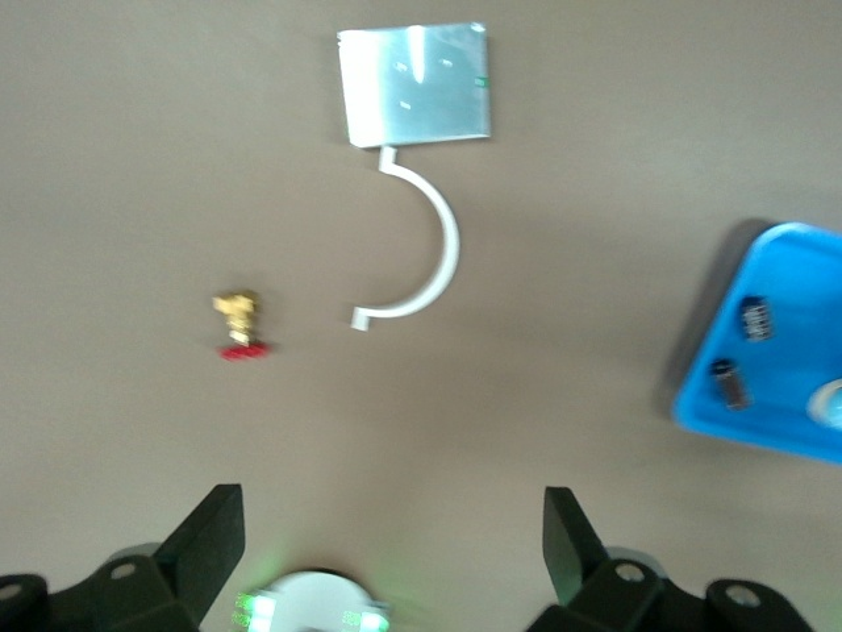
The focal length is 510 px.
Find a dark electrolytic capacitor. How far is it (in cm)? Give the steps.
Pixel: (724, 369)
Edge pixels: (718, 359), (742, 408)
Apparent size = sqrt((742 - 718)**2 + (408 - 359)**2) = 55 px
Physical size ~ 6.8 cm
Depth = focal length * physical size / apparent size = 510 * 6.8 / 55 = 63.1 cm
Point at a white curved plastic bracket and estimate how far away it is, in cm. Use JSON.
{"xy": [440, 279], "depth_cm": 55.3}
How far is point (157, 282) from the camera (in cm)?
56.5
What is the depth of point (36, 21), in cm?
47.5
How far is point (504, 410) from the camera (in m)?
0.64
